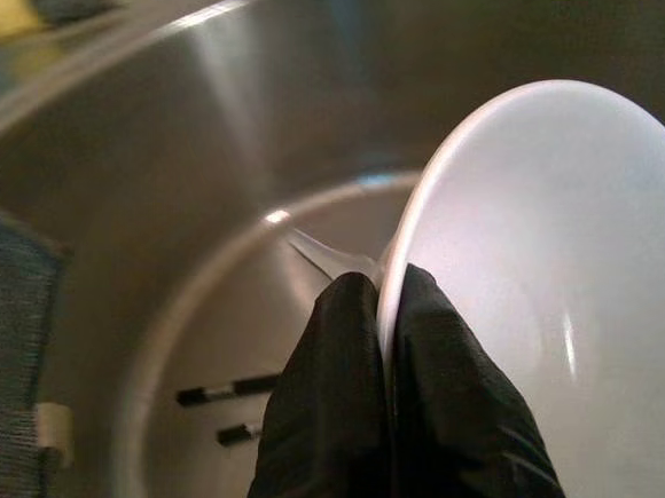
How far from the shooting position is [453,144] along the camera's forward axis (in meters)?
0.09

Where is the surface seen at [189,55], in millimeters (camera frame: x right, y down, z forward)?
(-82, -111, 264)

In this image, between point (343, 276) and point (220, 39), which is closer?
point (343, 276)

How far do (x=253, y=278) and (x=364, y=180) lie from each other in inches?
4.10

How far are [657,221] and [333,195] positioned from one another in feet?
0.74

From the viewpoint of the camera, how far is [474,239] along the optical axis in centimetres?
13.0

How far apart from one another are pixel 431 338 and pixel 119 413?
0.26 metres

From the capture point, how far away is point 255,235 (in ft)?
1.10

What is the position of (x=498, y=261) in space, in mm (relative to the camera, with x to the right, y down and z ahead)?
(49, 4, 136)

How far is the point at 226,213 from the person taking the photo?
32.1 centimetres

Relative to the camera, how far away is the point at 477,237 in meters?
0.13

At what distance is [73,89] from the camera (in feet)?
0.80

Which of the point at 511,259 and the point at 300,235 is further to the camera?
the point at 300,235

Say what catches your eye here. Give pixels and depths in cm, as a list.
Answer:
- white bowl [549,269]: 14.1 cm

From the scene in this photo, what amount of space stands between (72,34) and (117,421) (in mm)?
232

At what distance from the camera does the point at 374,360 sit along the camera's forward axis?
0.07 m

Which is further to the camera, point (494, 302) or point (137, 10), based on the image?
point (137, 10)

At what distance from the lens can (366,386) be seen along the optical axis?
6.1 centimetres
